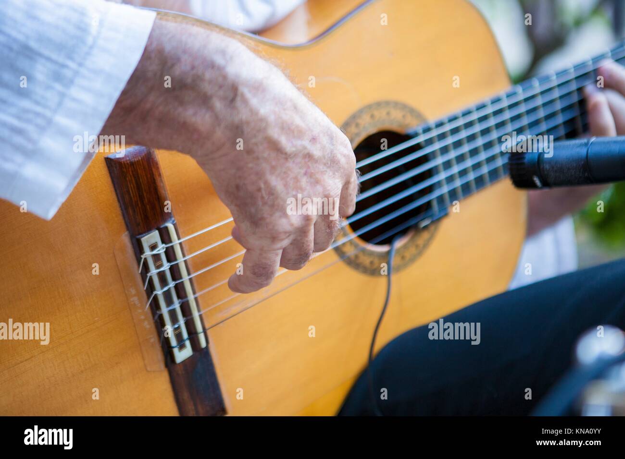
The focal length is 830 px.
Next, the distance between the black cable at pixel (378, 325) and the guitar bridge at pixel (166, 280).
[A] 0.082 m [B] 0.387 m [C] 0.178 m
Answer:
C
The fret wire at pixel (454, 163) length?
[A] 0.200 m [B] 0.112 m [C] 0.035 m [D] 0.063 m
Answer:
D
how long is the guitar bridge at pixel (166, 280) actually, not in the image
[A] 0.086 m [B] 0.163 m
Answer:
B
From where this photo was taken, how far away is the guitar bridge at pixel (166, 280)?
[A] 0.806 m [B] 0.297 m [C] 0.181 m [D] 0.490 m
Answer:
D
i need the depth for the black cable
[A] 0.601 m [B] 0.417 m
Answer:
A
